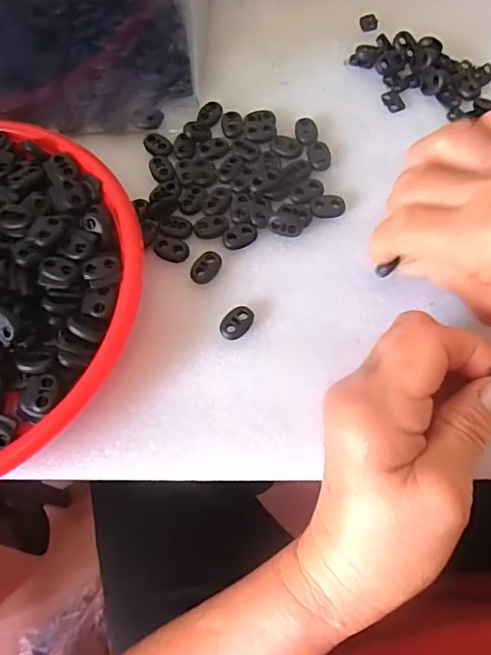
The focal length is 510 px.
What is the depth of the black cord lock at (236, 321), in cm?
29.6
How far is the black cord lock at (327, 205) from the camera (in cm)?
32.3
